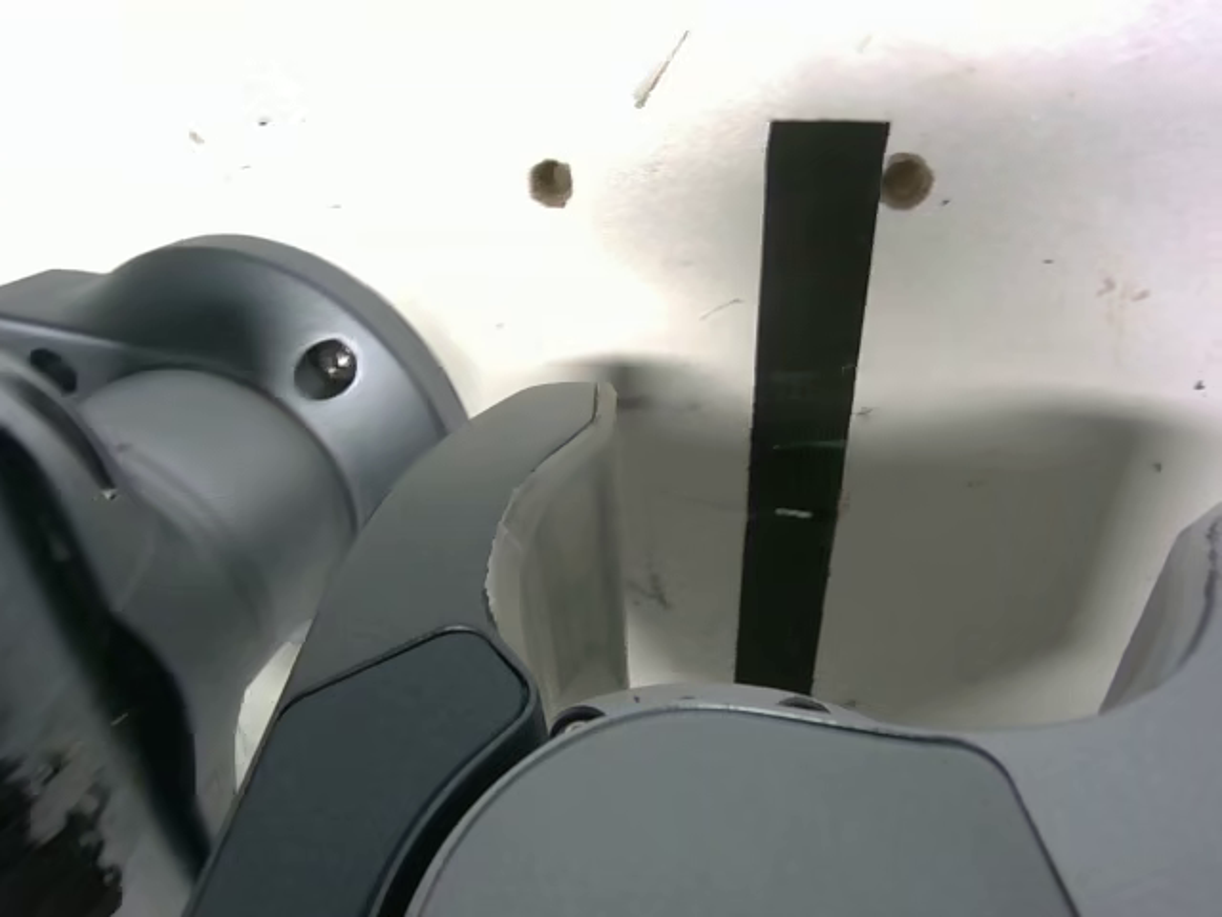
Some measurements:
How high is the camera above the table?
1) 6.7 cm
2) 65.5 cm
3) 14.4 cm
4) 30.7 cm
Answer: 3) 14.4 cm
